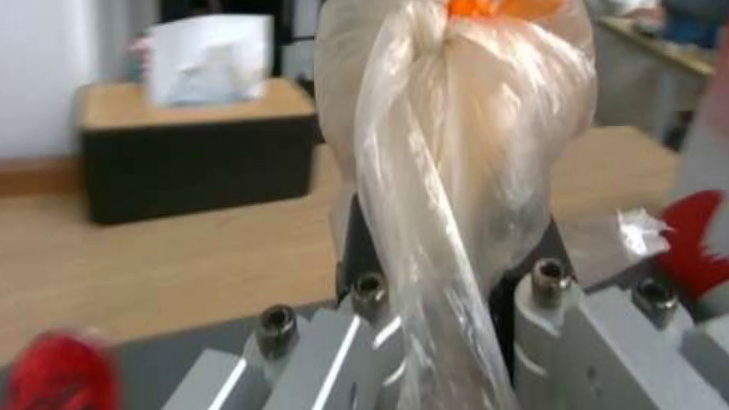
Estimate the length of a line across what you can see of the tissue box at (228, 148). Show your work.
Real size ≈ 22.1 cm
Opposite edges: (82, 154), (313, 146)
Size in pixels = sqrt((313 - 82)^2 + (154 - 146)^2) = 231 px
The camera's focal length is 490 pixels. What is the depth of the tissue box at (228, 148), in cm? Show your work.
Depth = focal length * real size / size in pixels = 490 * 22.1 / 231 = 46.9 cm
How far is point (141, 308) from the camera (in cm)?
40.1
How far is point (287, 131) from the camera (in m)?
0.532
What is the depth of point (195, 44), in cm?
50.4
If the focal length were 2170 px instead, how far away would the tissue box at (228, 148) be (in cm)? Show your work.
Depth = focal length * real size / size in pixels = 2170 * 22.1 / 231 = 207.6 cm
